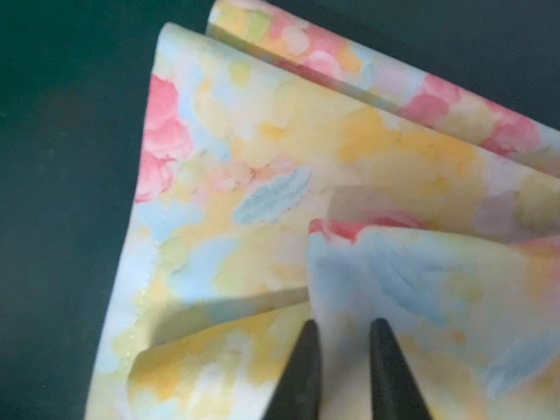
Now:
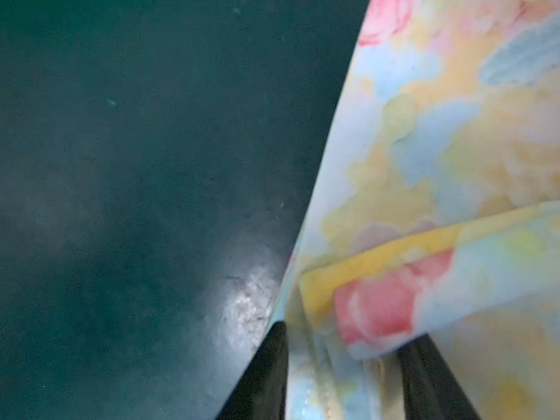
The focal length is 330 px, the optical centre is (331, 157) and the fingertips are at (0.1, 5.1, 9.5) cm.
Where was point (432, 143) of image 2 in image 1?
[204, 271]
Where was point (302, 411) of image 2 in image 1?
out of view
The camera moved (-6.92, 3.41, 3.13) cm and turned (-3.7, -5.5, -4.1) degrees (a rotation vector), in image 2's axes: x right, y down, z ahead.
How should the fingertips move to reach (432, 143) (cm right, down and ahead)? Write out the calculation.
Same point in image 1: (204, 271)
Lens distortion: small
With the camera's turn undone = (204, 271) rotated by (3.7, 5.5, 4.1) degrees = (235, 237)
Parallax in x = 235 − 432 = -197 px
Pixels from centre = 235 − 331 = -96 px
Depth = (focal length × move right − pixels from centre × move ahead) / parallax = (330 × (-6.92) − (-96) × 3.13) / (-197) = (-2283.6 − (-300.48)) / (-197) = -1983.12 / (-197) = 10.1 cm
Right of the camera = (x − centre x) × depth / focal length = (432 − 331) × 10.1 / 330 = 3.1 cm
Down from the camera = (y − centre y) × depth / focal length = (143 − 157) × 10.1 / 330 = -0.4 cm
Offset = (right, down, depth) − fingertips = (3.1, -0.4, 10.1) − (0.1, 5.1, 9.5) = (3.0, -5.5, 0.6) cm
Between the fingers? no
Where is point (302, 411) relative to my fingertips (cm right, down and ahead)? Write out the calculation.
Same point in image 1: out of view, so can't triangulate
Depth by eye ≈ 9.5 cm
Right of the camera ≈ -0.8 cm
Down from the camera ≈ 6.8 cm
Offset = (right, down, depth) − fingertips = (-0.8, 6.8, 9.5) − (0.1, 5.1, 9.5) = (-0.9, 1.7, 0.0) cm
Between the fingers? maybe
